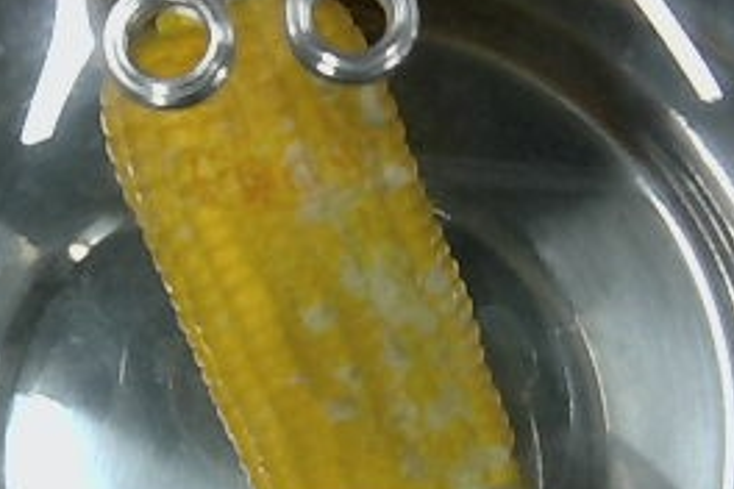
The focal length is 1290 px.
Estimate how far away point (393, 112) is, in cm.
22.4
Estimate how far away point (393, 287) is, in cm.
22.4
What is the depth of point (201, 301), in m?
0.228
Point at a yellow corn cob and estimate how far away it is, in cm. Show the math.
Pixel: (279, 201)
Edge pixels: (194, 354), (446, 249)
Apparent size = √((446 - 194)² + (354 - 249)²) = 273 px
Actual size ≈ 4.9 cm
Depth = focal length × actual size / apparent size = 1290 × 4.9 / 273 = 23.2 cm
